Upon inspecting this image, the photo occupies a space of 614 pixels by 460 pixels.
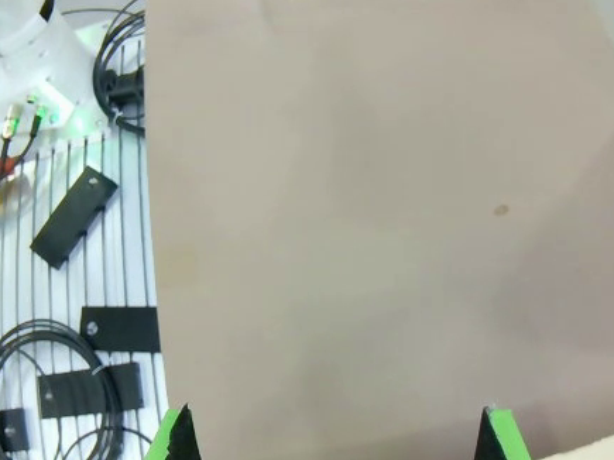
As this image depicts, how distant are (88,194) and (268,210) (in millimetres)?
329

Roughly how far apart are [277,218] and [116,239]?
29.4 centimetres

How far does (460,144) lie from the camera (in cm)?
52.2

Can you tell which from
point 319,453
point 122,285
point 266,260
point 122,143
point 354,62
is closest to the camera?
point 319,453

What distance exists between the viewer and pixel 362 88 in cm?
55.7

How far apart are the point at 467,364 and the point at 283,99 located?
34.1cm

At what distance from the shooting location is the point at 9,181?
73.7 centimetres

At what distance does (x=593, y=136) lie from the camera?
515 mm

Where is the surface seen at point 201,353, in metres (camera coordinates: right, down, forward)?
(-0.101, 0.116, 0.470)

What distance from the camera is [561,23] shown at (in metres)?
0.573

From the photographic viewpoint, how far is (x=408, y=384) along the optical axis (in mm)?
443

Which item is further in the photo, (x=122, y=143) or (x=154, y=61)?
(x=122, y=143)

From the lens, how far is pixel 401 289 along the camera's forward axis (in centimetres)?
47.4

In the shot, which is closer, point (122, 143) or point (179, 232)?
point (179, 232)

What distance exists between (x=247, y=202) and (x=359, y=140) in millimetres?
133

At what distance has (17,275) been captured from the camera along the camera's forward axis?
67.8 centimetres

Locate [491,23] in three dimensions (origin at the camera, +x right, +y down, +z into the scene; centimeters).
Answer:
(22.9, -26.2, 57.8)

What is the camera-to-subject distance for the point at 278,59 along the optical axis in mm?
581

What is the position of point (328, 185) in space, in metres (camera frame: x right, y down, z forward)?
(0.021, -0.045, 0.519)

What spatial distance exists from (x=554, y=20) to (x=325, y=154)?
362mm

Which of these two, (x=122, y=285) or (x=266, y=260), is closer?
(x=266, y=260)

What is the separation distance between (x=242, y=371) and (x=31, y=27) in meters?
0.534

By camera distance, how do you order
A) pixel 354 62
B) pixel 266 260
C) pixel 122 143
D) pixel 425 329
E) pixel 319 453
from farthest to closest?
pixel 122 143
pixel 354 62
pixel 266 260
pixel 425 329
pixel 319 453
